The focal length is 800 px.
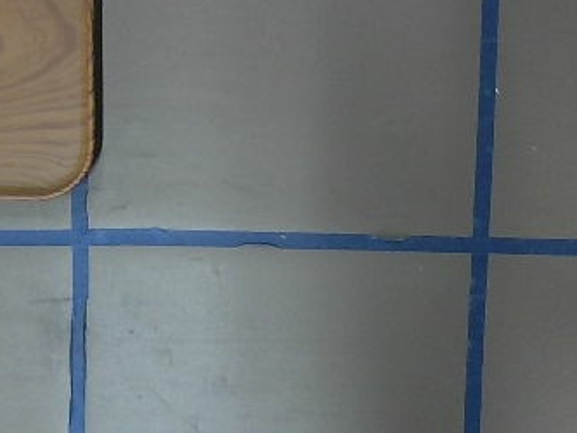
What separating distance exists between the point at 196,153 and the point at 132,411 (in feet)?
0.536

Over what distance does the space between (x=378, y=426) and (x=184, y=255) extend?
159mm

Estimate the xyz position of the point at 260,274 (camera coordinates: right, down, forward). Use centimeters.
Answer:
(-1.7, 3.5, 48.6)

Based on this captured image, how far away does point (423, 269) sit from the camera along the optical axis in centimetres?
48.9

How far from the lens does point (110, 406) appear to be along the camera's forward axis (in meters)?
0.489

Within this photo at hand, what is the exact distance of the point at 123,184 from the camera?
0.479 meters

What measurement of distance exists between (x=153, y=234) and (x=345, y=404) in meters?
0.157

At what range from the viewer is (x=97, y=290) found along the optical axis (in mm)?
484

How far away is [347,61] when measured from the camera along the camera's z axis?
47.8 cm

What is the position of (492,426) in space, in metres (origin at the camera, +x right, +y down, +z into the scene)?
(0.125, 0.129, 0.497)

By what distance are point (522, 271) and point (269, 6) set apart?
0.721 ft

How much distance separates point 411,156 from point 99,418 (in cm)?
24.8

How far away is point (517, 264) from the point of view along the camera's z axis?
490 millimetres

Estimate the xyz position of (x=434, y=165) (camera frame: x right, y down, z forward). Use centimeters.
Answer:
(8.7, -3.1, 48.4)

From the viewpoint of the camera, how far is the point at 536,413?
497 mm

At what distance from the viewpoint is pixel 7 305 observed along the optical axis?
19.02 inches

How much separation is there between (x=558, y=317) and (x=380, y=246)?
0.116 m

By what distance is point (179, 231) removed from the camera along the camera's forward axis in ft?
1.583
